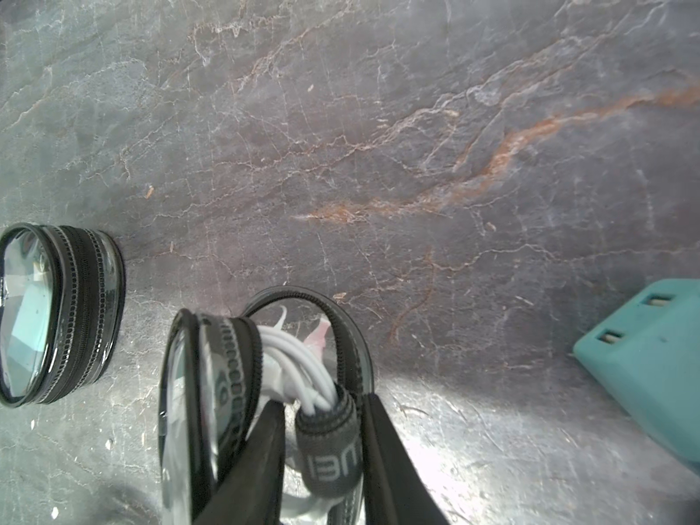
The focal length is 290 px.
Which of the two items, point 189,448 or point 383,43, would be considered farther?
point 383,43

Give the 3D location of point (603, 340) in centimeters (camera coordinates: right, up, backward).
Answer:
(9.1, -2.6, -11.8)

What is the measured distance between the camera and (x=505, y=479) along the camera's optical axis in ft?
0.431

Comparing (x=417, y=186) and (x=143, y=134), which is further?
(x=143, y=134)

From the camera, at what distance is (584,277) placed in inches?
5.01

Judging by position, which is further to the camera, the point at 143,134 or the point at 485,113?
the point at 143,134

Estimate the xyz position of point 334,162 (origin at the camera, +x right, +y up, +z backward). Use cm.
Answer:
(-0.9, 4.8, -15.1)

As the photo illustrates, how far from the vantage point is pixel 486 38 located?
137mm

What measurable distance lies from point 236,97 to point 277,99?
2.7 cm

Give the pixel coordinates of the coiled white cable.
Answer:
(293, 359)

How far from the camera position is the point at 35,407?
19.8cm

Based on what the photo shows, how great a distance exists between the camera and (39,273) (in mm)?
152

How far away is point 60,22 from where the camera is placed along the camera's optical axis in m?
0.203

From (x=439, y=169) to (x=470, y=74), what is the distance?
0.137ft

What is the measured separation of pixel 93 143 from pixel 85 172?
0.020m

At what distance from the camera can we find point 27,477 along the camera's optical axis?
19.7 cm

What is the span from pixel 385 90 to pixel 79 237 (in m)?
0.196

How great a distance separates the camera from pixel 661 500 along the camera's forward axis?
121 mm
